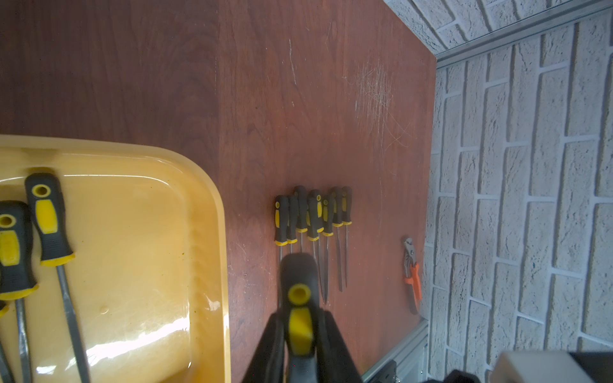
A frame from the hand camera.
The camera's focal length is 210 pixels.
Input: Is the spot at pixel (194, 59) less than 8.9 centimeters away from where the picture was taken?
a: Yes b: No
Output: b: No
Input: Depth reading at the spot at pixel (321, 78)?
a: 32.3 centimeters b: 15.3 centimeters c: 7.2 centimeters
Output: a: 32.3 centimeters
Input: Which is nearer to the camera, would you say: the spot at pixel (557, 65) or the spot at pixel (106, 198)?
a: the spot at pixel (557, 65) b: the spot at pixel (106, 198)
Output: b: the spot at pixel (106, 198)
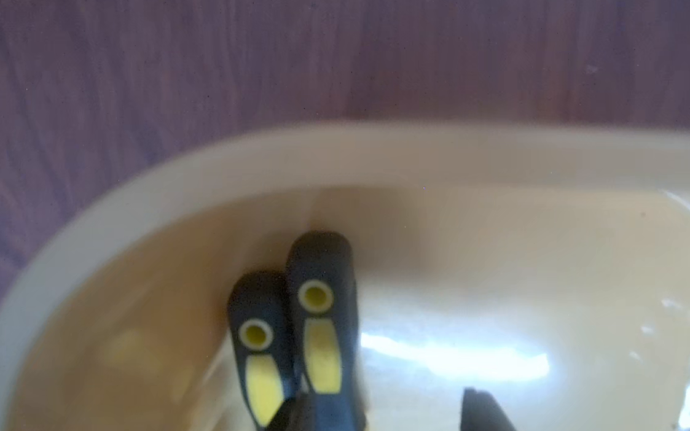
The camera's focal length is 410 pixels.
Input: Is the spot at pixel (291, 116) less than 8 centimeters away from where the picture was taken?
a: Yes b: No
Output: b: No
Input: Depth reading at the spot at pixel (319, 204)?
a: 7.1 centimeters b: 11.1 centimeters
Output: b: 11.1 centimeters
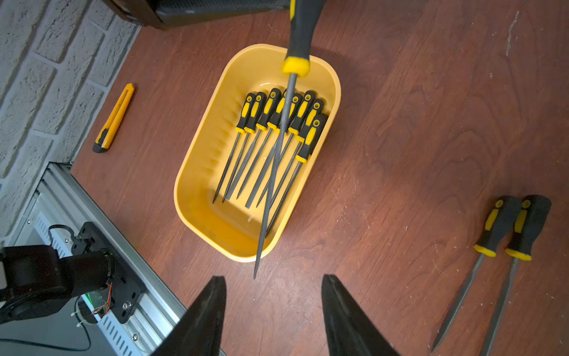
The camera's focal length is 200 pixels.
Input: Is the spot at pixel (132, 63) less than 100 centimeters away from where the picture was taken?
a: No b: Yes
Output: b: Yes
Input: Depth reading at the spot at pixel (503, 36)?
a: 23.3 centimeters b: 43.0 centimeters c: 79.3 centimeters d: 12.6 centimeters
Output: a: 23.3 centimeters
